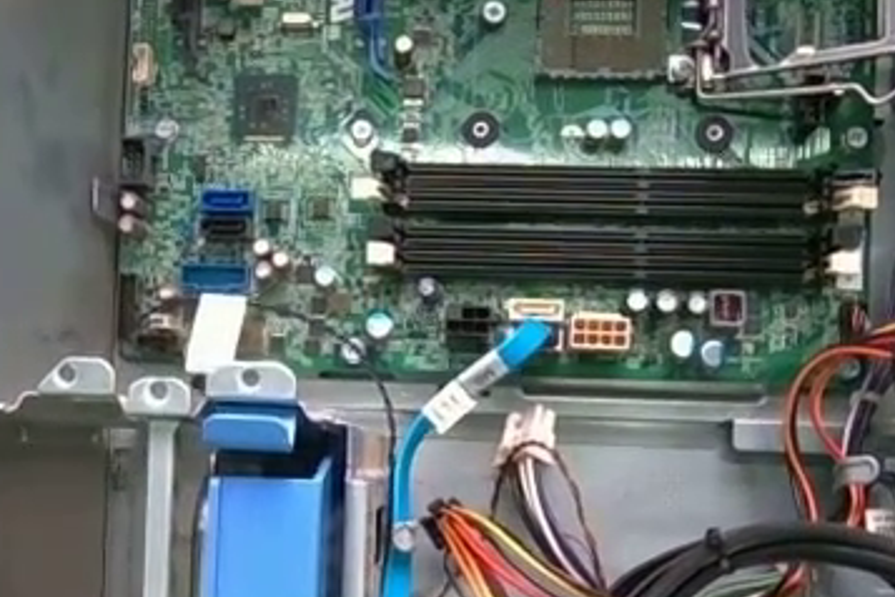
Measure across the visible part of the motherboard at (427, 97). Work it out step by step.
Actual size ≈ 24.4 cm
Opposite edges: (129, 89), (876, 110)
Size in the image = √((876 − 129)² + (110 − 89)²) = 747 px
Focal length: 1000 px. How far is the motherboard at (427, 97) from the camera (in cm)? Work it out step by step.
Depth = focal length × actual size / size in the image = 1000 × 24.4 / 747 = 32.7 cm
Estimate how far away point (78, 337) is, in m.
0.308
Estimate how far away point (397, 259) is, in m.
0.323
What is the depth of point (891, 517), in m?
0.286
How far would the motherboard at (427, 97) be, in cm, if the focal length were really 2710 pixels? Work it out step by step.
Depth = focal length × actual size / size in the image = 2710 × 24.4 / 747 = 88.5 cm
